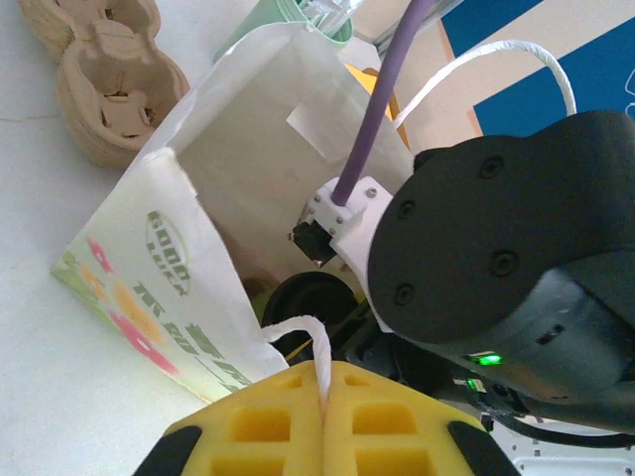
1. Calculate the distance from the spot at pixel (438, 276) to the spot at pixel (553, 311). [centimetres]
2.5
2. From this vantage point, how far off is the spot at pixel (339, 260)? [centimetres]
19.7
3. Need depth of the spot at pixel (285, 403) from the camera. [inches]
2.8
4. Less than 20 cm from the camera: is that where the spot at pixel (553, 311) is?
Yes.
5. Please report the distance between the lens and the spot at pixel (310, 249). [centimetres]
19.5
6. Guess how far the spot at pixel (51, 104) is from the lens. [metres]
0.359
